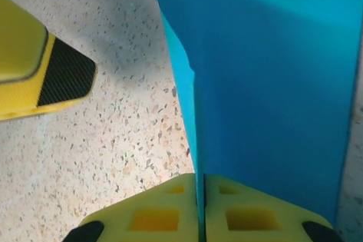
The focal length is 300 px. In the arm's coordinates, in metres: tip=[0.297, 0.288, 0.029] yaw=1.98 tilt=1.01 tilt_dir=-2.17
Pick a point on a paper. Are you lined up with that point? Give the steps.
Paper: pixel (281, 67)
Going straight down, the gripper lands at: (241, 188)
Error right in the image: about 0.022 m
Error up in the image: about 0.040 m
Image right, in the arm's axes = (cos(yaw), sin(yaw)) = (cos(1.98), sin(1.98)) = (-0.398, 0.917)
Image up, in the arm's axes = (-sin(yaw), cos(yaw)) = (-0.917, -0.398)
Move = error right * image right + error up * image up = 0.022 * (-0.398, 0.917) + 0.040 * (-0.917, -0.398) = (-0.045, 0.004) m
Goal = tip + move = (0.297, 0.288) + (-0.045, 0.004) = (0.252, 0.292) m
Length of the move = sqrt((-0.045)^2 + 0.004^2) = 0.045 m
Lined up (within 0.02 m)? 0.045 >= 0.02, so no
